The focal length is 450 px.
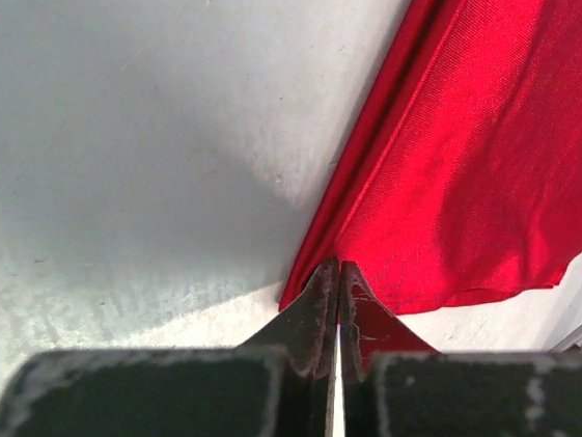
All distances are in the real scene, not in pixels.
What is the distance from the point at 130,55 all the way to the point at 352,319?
66 millimetres

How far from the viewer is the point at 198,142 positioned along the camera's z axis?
4.02 inches

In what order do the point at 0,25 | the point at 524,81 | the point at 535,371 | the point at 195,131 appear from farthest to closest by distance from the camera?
the point at 524,81, the point at 195,131, the point at 0,25, the point at 535,371

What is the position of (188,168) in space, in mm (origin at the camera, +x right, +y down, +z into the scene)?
(-23, -11, 104)

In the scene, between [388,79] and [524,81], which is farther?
[524,81]

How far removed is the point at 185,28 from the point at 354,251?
3.59 inches

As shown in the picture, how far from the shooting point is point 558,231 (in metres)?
0.254

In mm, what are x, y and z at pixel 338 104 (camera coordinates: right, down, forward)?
(13, -30, 118)

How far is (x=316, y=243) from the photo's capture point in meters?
0.142

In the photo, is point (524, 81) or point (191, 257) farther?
point (524, 81)

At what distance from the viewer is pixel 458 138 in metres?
0.153

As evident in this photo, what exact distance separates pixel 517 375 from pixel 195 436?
0.023m

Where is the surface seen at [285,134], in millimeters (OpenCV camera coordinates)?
(-1, -21, 114)

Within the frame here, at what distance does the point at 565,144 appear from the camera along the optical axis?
0.204 m

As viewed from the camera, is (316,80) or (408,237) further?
(408,237)

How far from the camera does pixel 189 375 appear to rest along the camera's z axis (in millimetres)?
34

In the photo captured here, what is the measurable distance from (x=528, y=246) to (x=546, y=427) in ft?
0.795

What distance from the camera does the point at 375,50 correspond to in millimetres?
115

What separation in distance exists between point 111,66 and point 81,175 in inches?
0.88

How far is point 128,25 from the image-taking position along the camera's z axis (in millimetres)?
82

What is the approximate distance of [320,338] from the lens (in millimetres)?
82

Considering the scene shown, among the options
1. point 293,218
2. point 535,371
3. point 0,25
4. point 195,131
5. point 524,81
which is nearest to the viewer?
point 535,371

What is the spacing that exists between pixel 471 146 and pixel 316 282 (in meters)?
0.086
